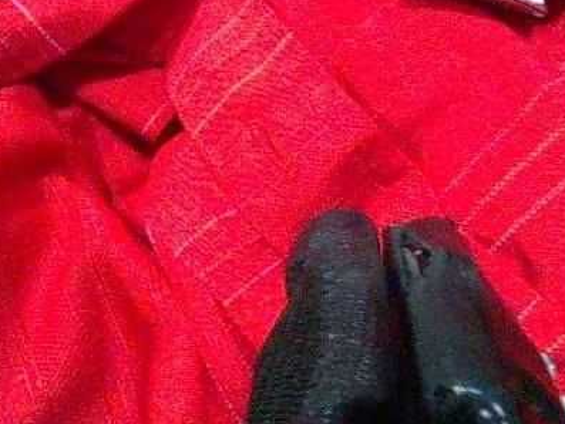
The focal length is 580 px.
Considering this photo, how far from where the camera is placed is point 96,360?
0.105 m

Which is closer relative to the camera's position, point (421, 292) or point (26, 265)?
point (421, 292)

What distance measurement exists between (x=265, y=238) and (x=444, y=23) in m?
0.056

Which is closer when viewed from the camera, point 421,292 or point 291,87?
point 421,292

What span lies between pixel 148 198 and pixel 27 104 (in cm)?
3.0

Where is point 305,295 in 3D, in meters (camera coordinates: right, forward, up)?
(0.003, 0.072, -0.010)

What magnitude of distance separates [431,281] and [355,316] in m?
0.013

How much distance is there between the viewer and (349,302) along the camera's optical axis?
6.8 cm

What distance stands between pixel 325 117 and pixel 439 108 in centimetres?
2.2

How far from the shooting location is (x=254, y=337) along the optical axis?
4.07 inches

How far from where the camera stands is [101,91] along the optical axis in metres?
0.129

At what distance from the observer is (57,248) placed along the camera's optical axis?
0.117 m

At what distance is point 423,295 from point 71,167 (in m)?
0.085

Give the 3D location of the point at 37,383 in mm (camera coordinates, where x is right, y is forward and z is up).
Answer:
(-40, 99, -28)

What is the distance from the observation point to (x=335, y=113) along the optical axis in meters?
0.107

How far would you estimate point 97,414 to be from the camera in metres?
0.101

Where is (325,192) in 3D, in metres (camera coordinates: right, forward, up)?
(0.008, 0.106, 0.003)

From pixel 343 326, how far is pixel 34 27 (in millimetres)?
91

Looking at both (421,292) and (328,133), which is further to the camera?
(328,133)

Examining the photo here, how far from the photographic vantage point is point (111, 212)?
12.5 centimetres

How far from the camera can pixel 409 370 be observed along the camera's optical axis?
0.064m
